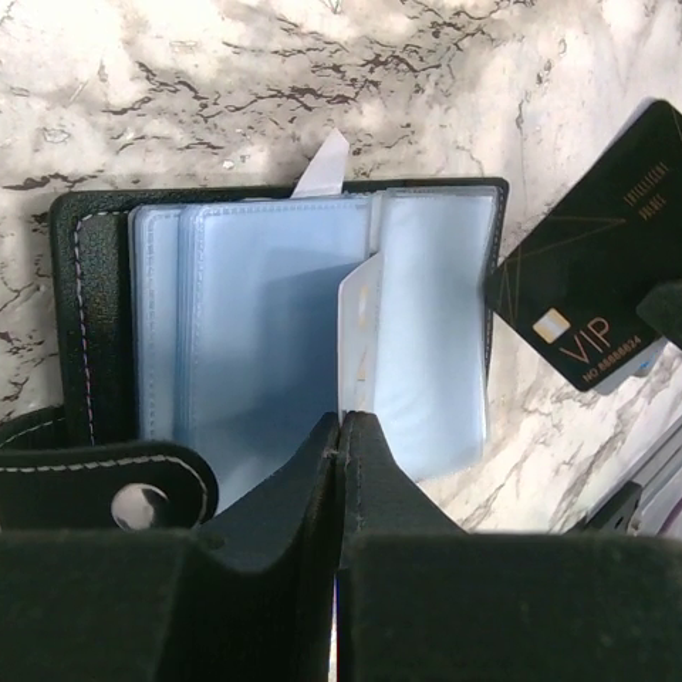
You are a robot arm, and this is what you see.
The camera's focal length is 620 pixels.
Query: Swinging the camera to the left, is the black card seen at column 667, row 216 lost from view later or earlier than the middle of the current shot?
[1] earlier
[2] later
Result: 1
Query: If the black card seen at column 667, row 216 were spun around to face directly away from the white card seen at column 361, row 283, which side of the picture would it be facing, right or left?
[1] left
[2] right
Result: 2
